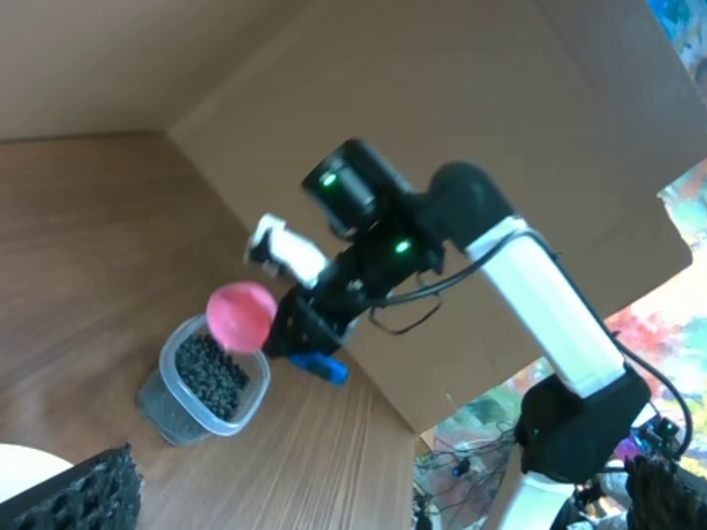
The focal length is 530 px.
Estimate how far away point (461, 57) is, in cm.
89.0
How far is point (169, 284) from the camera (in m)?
0.71
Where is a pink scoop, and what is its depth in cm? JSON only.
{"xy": [240, 305], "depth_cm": 54.4}
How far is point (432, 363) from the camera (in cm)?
109.9
